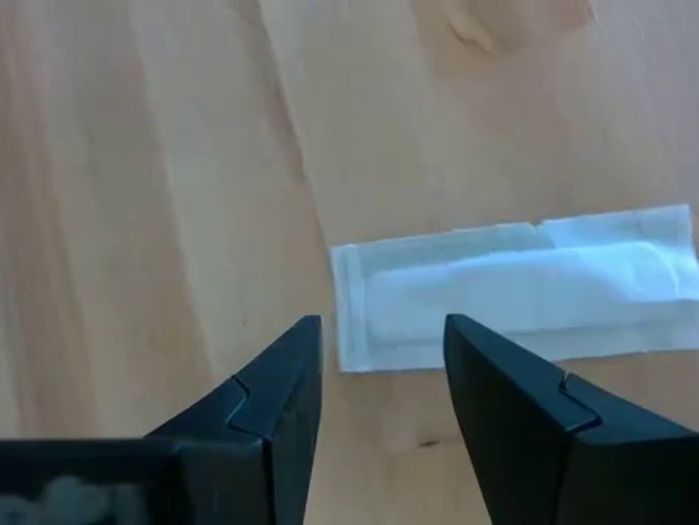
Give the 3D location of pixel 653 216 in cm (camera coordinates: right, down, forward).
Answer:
(7.4, -1.1, 11.4)

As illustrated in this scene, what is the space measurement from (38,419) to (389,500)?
0.121 m

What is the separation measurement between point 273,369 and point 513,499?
0.044 metres

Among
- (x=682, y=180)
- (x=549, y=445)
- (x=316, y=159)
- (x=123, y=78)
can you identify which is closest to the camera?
(x=549, y=445)

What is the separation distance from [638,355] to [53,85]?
0.206 meters

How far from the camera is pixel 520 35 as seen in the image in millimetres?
127

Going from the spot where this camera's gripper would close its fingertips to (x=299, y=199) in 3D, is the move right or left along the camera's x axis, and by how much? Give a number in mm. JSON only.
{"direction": "left", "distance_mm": 26}

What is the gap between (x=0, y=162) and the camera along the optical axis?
0.176 metres

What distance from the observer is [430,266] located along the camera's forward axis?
0.128m

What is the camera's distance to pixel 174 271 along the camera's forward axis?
0.150 m

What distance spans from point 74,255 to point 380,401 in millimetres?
115

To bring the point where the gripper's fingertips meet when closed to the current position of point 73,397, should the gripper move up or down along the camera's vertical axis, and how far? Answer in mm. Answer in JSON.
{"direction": "down", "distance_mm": 27}

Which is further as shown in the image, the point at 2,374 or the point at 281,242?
the point at 2,374

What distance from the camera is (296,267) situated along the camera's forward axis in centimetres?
13.9

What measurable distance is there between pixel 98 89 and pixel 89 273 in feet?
0.213

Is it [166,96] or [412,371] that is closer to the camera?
[412,371]

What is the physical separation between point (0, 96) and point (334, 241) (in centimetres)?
14.7

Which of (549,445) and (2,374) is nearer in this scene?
(549,445)

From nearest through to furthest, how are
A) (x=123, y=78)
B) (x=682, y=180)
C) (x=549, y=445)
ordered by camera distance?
(x=549, y=445) < (x=682, y=180) < (x=123, y=78)

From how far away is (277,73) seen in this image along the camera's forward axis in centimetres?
14.7

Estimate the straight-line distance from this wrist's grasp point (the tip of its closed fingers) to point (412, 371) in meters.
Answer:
0.022

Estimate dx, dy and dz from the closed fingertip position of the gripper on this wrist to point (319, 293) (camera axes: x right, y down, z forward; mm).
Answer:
(-19, -9, 27)

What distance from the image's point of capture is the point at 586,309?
11.6cm

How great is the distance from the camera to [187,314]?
5.81 inches

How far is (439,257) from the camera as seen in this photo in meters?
0.127

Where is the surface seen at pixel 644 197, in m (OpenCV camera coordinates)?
(0.072, -0.016, 0.115)

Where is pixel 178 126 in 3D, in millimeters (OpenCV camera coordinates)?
(-56, -45, 155)
